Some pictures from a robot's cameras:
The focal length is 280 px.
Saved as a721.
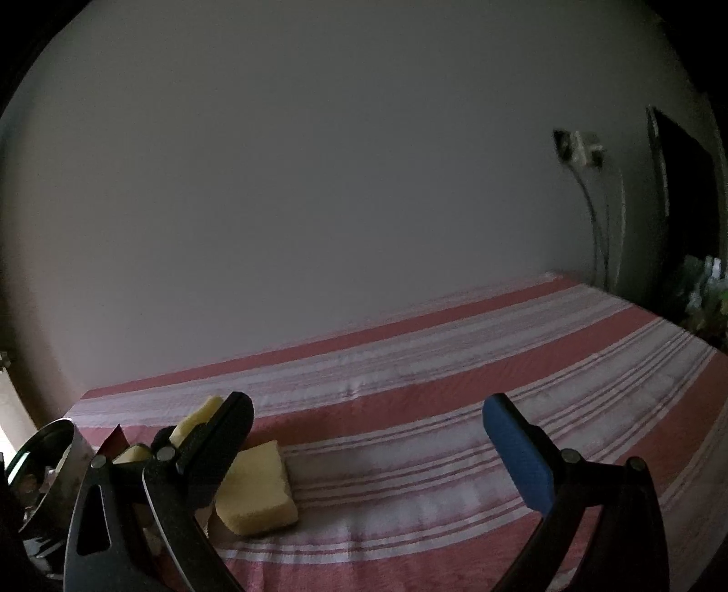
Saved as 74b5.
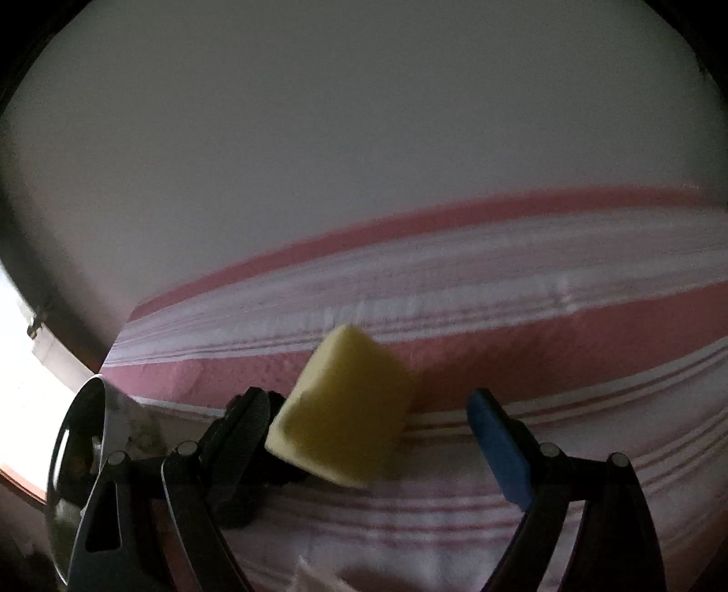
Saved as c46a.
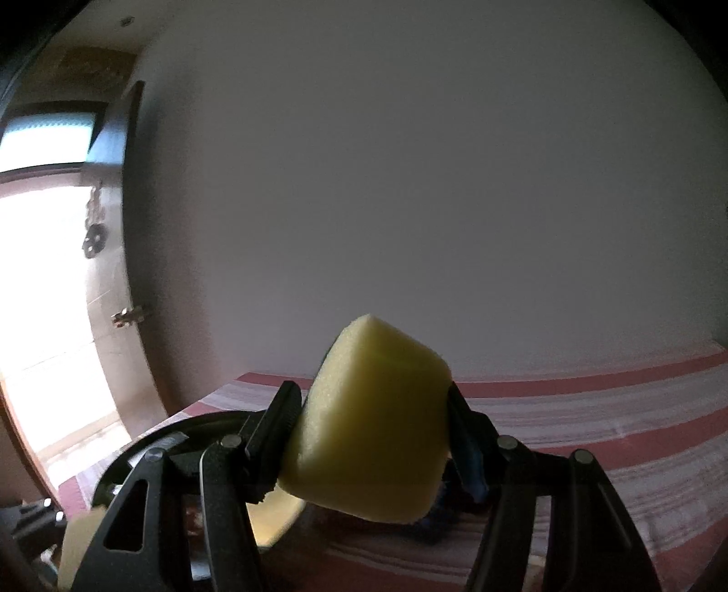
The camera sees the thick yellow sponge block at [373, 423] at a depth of 0.091 m.
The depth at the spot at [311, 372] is 0.591 m.
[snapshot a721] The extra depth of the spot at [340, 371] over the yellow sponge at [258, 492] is 0.185 m.
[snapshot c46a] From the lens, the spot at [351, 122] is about 0.424 m away.
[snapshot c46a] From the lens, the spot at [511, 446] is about 0.074 m away.
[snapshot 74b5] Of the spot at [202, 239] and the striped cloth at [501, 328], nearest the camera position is the striped cloth at [501, 328].
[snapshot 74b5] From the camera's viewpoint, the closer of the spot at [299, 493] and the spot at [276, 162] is the spot at [299, 493].
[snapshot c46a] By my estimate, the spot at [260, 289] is 0.592 m from the camera.
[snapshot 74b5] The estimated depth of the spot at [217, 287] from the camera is 0.356 m.
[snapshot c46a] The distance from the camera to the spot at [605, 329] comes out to 0.343 m.
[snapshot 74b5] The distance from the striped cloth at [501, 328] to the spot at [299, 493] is 0.152 m.
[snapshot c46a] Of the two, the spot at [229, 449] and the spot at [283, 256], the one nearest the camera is the spot at [229, 449].
